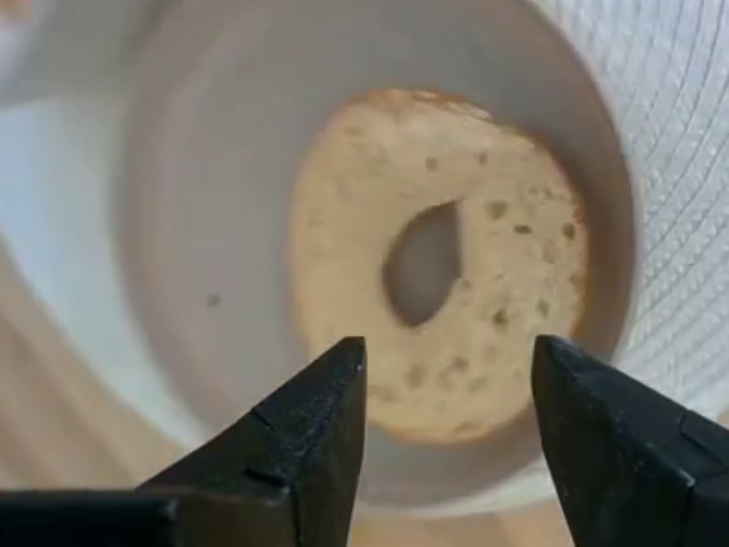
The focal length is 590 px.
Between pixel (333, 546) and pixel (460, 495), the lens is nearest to pixel (333, 546).
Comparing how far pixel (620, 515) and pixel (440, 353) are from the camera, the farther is pixel (440, 353).
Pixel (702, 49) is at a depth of 15.3 centimeters.
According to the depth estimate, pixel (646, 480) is 6.5 centimeters from the camera.
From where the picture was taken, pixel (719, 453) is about 6.1 centimeters away.
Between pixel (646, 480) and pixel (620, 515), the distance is 0.9 centimeters.
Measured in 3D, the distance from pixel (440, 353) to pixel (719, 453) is 12.3 centimeters.
